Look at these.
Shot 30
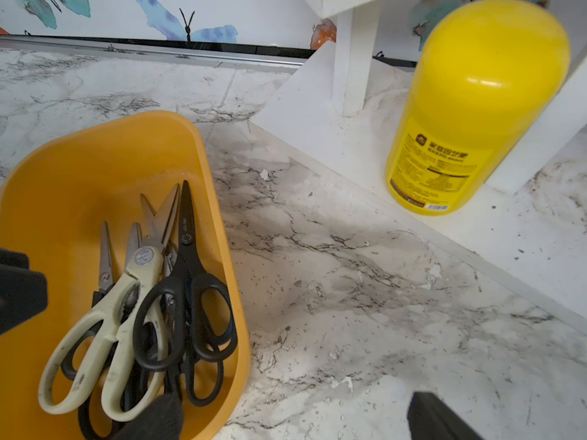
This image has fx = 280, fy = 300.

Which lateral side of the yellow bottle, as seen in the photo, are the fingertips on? left
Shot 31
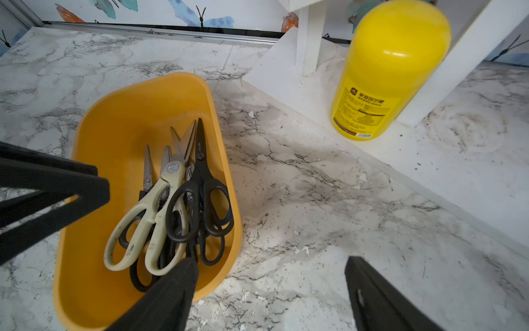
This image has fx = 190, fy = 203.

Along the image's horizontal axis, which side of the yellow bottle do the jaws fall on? left
